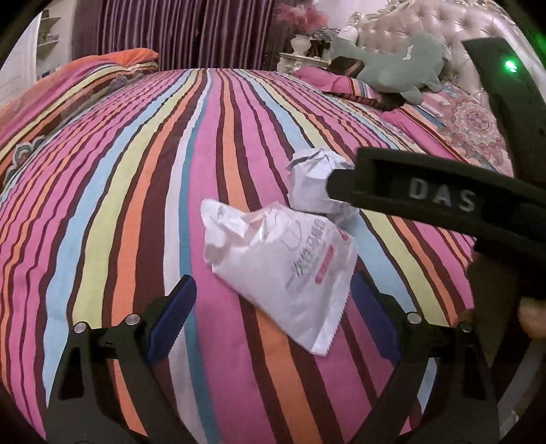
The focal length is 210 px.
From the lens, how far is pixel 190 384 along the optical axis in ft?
0.275

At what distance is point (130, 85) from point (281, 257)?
905 millimetres

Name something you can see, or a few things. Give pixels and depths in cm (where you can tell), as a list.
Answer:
- tufted headboard [426, 24]
- flat white wrapper [283, 273]: 10.7 cm
- striped bedspread [136, 204]: 16.3 cm

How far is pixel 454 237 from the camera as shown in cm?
21.2

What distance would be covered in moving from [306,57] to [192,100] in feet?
4.077

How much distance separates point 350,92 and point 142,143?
0.770 meters

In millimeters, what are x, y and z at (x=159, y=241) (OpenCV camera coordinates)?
(-87, 15, 143)

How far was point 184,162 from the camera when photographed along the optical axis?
21.7 cm

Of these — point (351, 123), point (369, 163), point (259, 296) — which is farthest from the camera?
point (351, 123)

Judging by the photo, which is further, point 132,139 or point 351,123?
point 351,123

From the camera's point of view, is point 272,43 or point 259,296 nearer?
point 259,296

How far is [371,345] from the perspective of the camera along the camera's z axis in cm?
11.3

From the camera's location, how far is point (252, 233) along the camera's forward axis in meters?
0.111

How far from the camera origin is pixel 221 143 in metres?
0.256

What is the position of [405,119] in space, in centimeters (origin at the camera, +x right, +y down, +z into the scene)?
(44.6, -34.7, 54.6)

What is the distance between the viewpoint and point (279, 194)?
0.203 meters

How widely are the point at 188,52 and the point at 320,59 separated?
153.0 cm

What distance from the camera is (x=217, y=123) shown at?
0.303 metres
